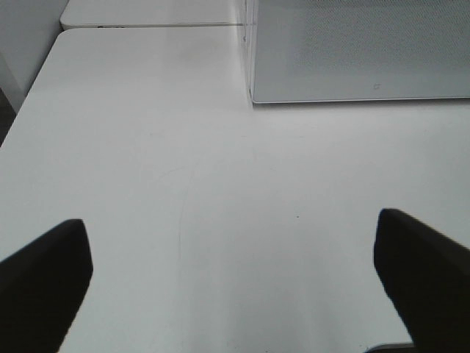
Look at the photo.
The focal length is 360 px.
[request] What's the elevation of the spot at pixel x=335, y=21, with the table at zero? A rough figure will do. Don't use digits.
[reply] five inches
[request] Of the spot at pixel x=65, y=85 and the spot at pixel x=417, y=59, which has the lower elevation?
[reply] the spot at pixel x=65, y=85
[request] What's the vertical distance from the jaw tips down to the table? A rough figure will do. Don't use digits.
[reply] ten inches
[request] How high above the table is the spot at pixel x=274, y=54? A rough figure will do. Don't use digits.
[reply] four inches
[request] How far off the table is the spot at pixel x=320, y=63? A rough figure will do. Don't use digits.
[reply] three inches
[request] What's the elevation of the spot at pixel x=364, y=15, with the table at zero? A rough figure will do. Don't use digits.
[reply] six inches
